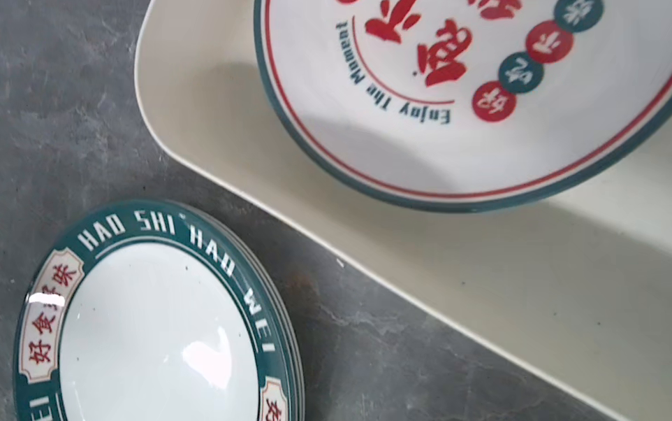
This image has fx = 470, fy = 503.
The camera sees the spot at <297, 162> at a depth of 26.6 cm.
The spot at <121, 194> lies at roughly 31.0 cm from the camera.
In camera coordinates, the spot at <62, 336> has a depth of 29.5 cm.
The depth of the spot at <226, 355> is 27.1 cm.
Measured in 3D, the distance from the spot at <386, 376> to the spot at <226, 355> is 9.0 cm.
